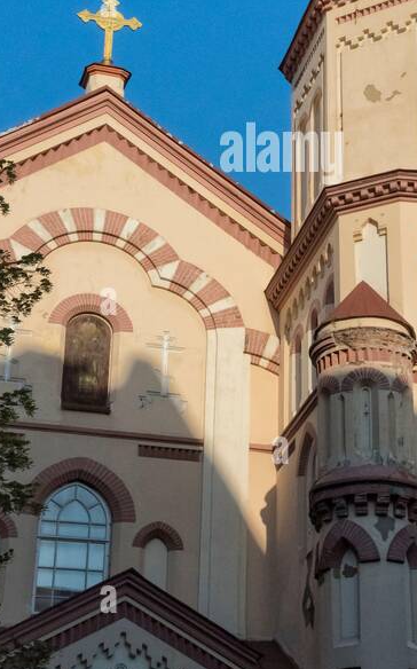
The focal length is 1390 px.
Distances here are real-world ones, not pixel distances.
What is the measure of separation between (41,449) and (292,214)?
27.4 feet

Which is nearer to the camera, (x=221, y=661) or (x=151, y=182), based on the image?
(x=221, y=661)

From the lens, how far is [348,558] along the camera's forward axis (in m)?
23.4

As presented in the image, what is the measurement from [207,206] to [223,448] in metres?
5.79

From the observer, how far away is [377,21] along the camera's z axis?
1155 inches

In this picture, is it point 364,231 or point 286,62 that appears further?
point 286,62

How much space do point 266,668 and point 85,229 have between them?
10116mm

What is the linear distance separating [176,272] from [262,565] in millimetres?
6505

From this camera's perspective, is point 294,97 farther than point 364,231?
Yes

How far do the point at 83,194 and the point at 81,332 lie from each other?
339 cm

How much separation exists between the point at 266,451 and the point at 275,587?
9.23 ft

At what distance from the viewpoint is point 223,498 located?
2841 cm

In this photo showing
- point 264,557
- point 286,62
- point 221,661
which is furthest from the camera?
point 286,62

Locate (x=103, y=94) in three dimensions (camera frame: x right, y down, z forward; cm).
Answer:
(-242, -551, 3183)

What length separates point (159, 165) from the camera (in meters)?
31.4

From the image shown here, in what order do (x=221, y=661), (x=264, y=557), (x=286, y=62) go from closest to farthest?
1. (x=221, y=661)
2. (x=264, y=557)
3. (x=286, y=62)

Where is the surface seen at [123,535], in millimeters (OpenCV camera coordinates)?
(-1641, 3874, 27606)

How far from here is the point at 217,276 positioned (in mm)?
30590

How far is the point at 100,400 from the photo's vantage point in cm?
2875

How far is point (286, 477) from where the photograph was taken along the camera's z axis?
92.5 ft

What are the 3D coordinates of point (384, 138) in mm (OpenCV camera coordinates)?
(3591, -4006, 28119)

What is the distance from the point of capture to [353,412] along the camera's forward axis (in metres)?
24.2

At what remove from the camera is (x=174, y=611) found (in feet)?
79.0
